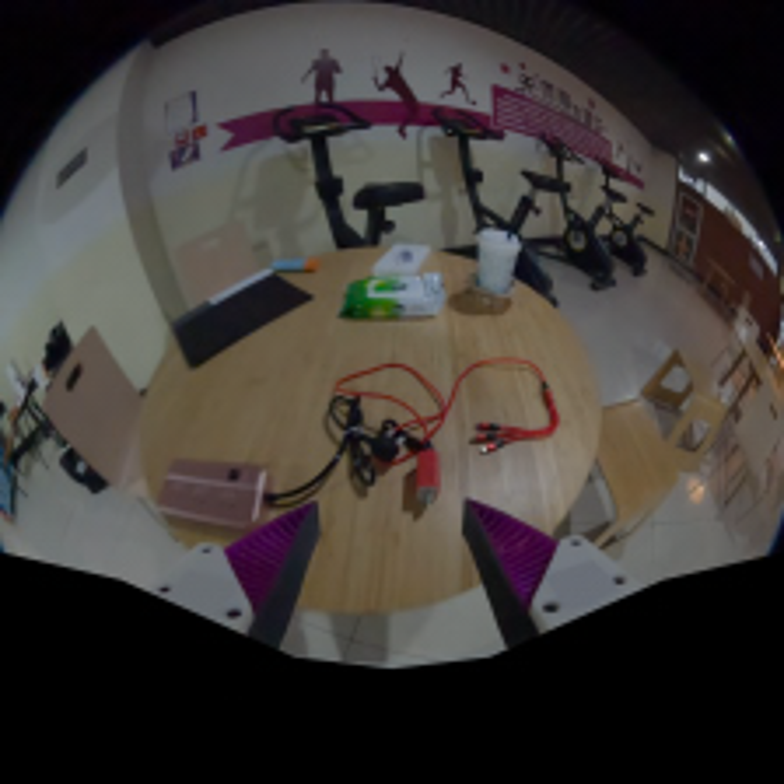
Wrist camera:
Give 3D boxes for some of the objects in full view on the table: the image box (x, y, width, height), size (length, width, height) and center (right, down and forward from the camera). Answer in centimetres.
- black cable: [266, 396, 108, 112]; [17.0, 9.2, 2.6]; [-7.0, 8.8, 36.4] cm

